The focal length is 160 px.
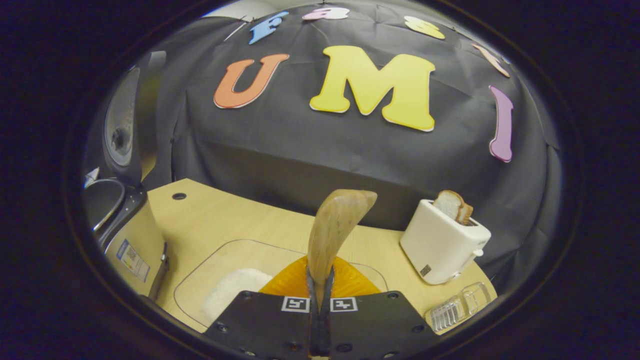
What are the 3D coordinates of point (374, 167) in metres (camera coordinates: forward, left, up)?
(0.425, -0.157, 0.087)

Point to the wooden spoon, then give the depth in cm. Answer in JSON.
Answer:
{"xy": [334, 225], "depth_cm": 9.3}

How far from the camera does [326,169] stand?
46.7 cm

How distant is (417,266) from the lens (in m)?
0.29

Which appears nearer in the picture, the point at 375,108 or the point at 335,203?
the point at 335,203

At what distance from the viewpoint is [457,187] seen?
36.4 centimetres

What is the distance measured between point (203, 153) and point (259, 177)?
1.166 feet

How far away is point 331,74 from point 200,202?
0.62 m

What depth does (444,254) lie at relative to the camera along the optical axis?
0.729ft

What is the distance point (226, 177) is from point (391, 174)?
603 mm

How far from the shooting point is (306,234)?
1.331 feet

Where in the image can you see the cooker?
[127,240]

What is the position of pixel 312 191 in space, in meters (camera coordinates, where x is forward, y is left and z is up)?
(0.513, 0.014, 0.013)

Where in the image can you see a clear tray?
(200, 272)

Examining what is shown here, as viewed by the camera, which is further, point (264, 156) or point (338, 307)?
point (264, 156)

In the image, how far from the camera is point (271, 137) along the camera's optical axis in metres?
0.48

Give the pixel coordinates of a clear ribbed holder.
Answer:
(457, 310)

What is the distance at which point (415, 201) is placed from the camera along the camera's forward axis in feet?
1.39

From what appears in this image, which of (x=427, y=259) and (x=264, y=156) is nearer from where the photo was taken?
(x=427, y=259)

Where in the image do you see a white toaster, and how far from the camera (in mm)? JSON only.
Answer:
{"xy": [442, 242], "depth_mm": 238}

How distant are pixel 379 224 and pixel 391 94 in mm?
448

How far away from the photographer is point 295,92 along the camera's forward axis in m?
0.42
